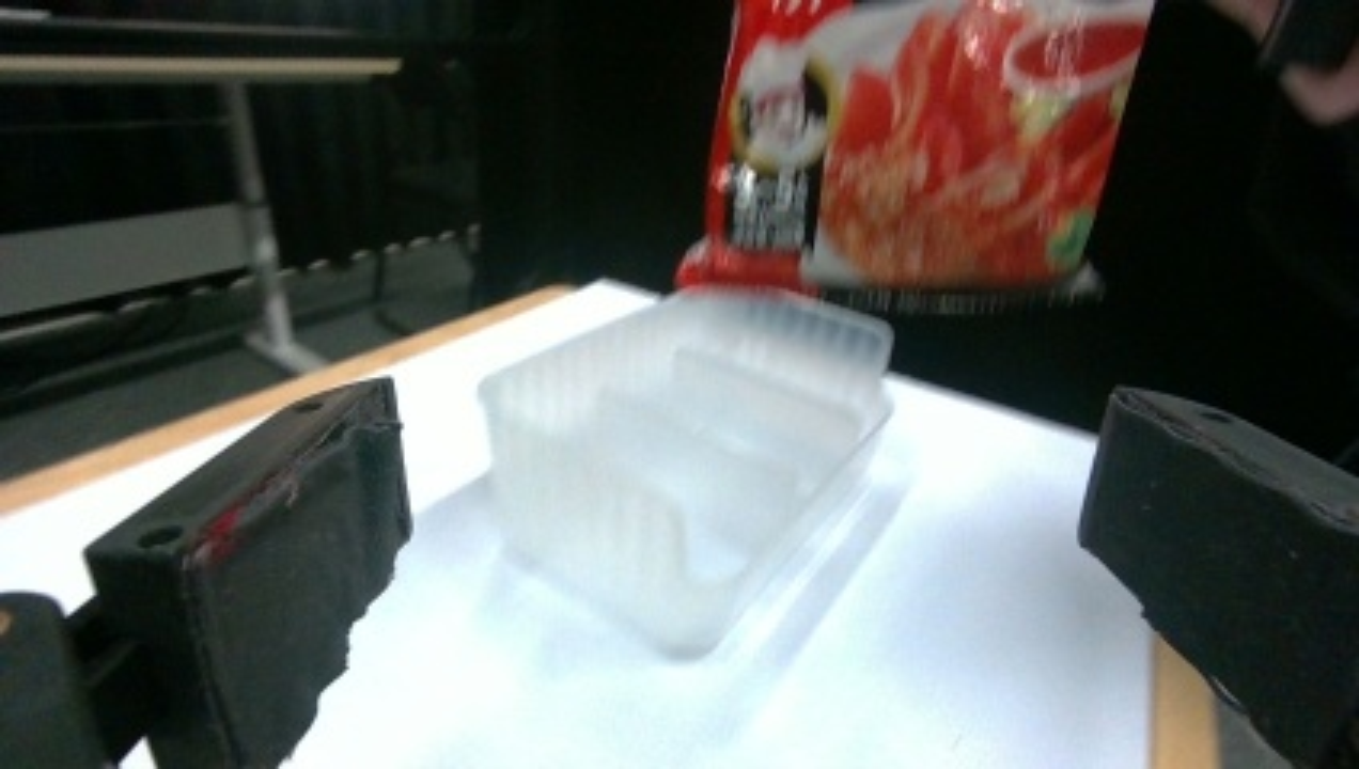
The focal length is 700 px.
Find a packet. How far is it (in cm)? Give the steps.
Location: (918, 129)
Endpoints: (713, 155), (1110, 155)
Apparent size = 1110 - 713 = 397 px
Physical size ≈ 13.3 cm
Depth = focal length × physical size / apparent size = 700 × 13.3 / 397 = 23.5 cm
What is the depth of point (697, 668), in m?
0.307
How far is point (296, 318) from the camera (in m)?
2.055
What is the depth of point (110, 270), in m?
1.485
